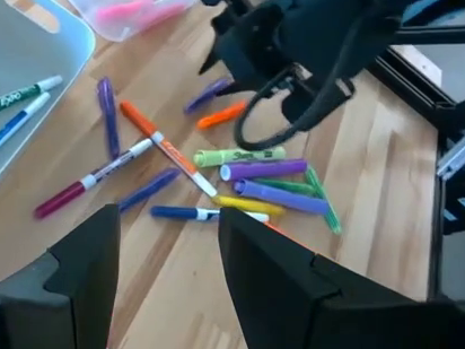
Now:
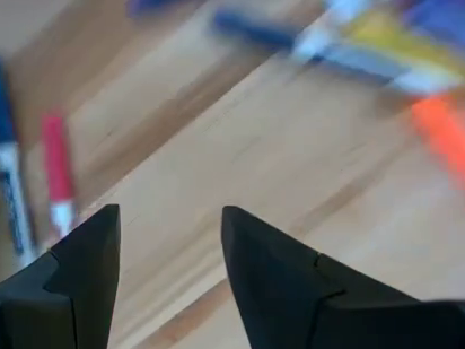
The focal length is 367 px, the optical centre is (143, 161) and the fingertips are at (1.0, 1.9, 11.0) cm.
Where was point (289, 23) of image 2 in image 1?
[187, 206]
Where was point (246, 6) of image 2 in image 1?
[164, 203]
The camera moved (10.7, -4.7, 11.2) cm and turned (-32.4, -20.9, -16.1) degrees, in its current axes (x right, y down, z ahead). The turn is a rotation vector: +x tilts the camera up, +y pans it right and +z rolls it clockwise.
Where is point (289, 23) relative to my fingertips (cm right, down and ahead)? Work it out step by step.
In image 1: (187, 206)
Lens distortion: small
Corrected for the turn = (187, 206) rotated by (32.4, 20.9, 16.1) degrees = (365, 16)
Shift in x = 365 - 289 = 76 px
Pixels from centre = 365 - 143 = 222 px
Depth = (focal length * move right - pixels from centre * move ahead) / shift = (367 * 10.7 - 222 * 11.2) / 76 = (3926.9 - 2486.4) / 76 = 1440.5 / 76 = 19.0 cm
Right of the camera = (x - centre x) * depth / focal length = (289 - 143) * 19.0 / 367 = 7.6 cm
Down from the camera = (y - centre y) * depth / focal length = (23 - 161) * 19.0 / 367 = -7.1 cm
From the fingertips = (right, down, depth) - fingertips = (7.6, -7.1, 19.0) - (1.0, 1.9, 11.0) = (6.6, -9.0, 8.0) cm
Between the fingers? no
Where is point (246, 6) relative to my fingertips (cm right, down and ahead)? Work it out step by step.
In image 1: (164, 203)
Lens distortion: small
Corrected for the turn = (164, 203) rotated by (32.4, 20.9, 16.1) degrees = (338, 5)
Shift in x = 338 - 246 = 92 px
Pixels from centre = 338 - 143 = 195 px
Depth = (focal length * move right - pixels from centre * move ahead) / shift = (367 * 10.7 - 195 * 11.2) / 92 = (3926.9 - 2184) / 92 = 1742.9 / 92 = 18.9 cm
Right of the camera = (x - centre x) * depth / focal length = (246 - 143) * 18.9 / 367 = 5.3 cm
Down from the camera = (y - centre y) * depth / focal length = (6 - 161) * 18.9 / 367 = -8.0 cm
From the fingertips = (right, down, depth) - fingertips = (5.3, -8.0, 18.9) - (1.0, 1.9, 11.0) = (4.3, -9.9, 7.9) cm
Between the fingers? no
